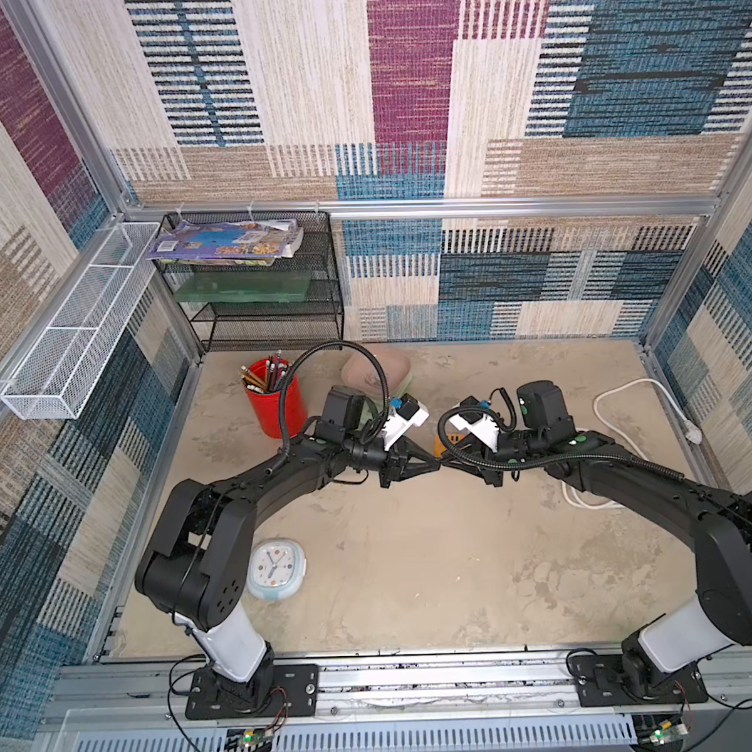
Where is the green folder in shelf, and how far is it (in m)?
(202, 286), 1.008 m
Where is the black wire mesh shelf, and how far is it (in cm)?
(295, 300), 95.1 cm
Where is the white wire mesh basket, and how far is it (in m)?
(48, 383), 0.706 m
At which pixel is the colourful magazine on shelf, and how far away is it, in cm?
(259, 242), 83.0 cm
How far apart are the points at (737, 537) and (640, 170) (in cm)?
75.1
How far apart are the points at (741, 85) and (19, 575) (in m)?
1.394
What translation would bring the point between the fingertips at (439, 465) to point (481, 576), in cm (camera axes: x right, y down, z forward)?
8.0, 20.9, 4.7
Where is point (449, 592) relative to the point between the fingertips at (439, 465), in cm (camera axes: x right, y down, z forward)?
2.0, 22.9, 2.5
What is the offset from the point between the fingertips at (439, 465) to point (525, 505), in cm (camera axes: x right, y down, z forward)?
18.2, 10.1, 13.4
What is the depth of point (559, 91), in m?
0.808
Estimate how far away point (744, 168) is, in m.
0.889
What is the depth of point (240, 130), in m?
0.847
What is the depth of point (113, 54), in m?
0.754
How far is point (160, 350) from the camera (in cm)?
111.5
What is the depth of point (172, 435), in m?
1.124
